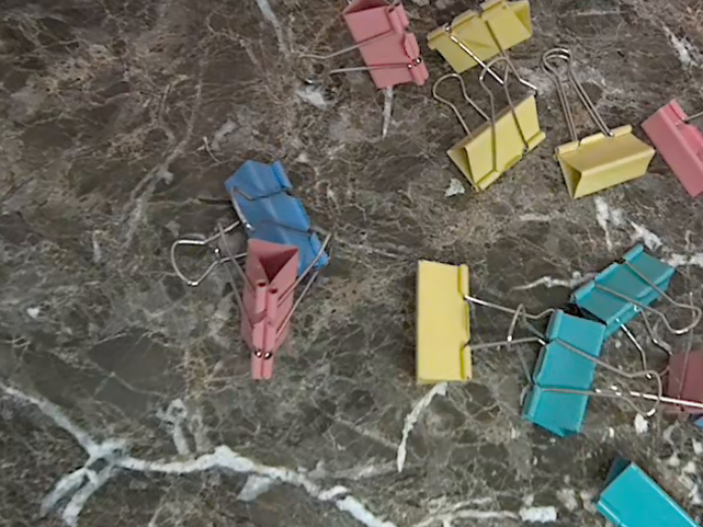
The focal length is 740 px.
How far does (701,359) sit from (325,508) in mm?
186

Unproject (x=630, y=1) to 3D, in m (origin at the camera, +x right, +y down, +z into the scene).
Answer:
(0.173, -0.153, 0.424)

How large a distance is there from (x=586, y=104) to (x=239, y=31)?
0.625ft

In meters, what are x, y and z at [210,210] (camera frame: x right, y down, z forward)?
(-0.060, -0.024, 0.356)

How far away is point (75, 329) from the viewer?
33.7cm

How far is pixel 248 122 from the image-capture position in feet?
1.211

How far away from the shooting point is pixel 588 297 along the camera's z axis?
365 millimetres

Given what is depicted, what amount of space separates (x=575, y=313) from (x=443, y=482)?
10.1cm

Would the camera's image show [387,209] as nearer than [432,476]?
No

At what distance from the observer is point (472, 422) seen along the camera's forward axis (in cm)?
35.1

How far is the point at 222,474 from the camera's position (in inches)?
13.07

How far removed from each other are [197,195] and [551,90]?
19.4 centimetres

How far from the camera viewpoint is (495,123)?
0.363 m

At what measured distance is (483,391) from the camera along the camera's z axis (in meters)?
0.355

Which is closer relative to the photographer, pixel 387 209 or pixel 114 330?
pixel 114 330

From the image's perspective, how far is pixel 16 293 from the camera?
0.338m

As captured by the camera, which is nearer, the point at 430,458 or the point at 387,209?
the point at 430,458

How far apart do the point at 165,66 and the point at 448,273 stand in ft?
0.532

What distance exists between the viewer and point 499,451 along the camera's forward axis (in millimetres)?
350

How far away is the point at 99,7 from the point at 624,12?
28.8 cm

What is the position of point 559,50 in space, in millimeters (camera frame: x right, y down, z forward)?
(120, -115, 404)
